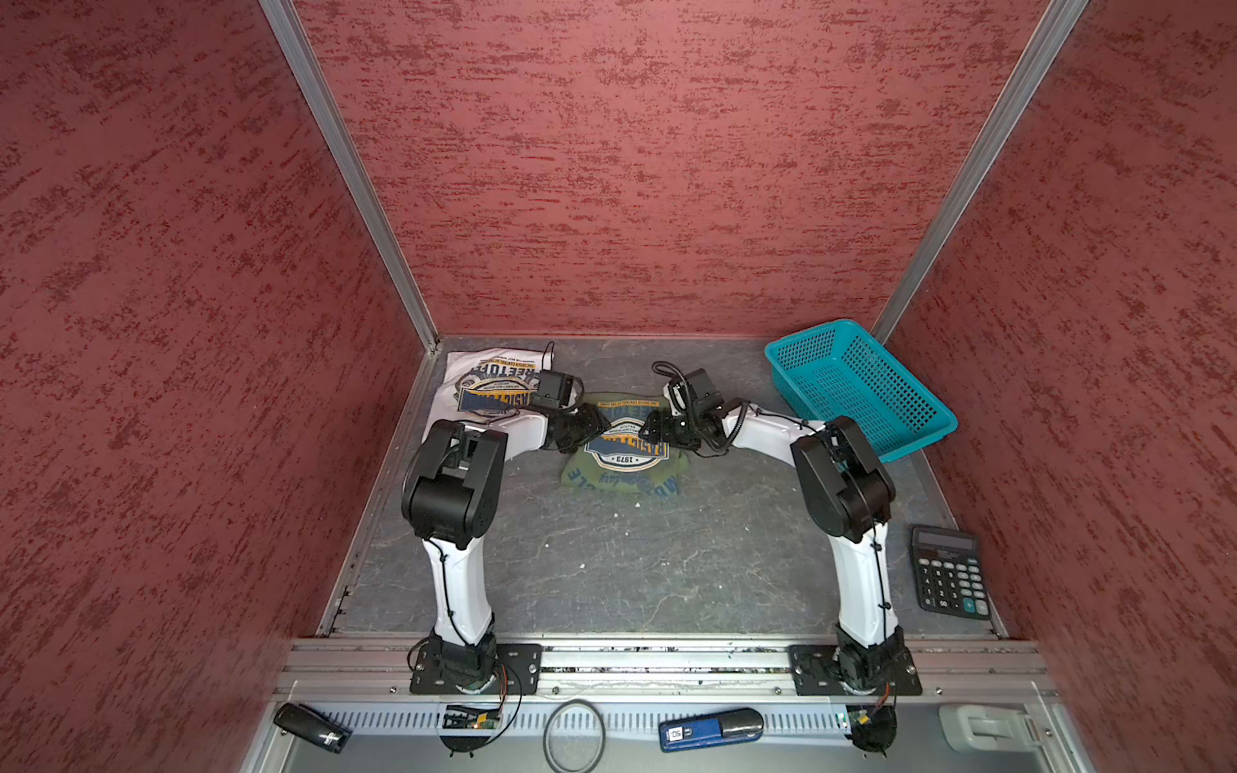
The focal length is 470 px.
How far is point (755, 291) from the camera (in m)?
1.158
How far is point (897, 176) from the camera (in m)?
0.936
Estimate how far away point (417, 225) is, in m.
1.015
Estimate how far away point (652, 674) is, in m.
0.765
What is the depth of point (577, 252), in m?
1.069
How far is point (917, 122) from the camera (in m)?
0.861
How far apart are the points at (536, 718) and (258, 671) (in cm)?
42.5
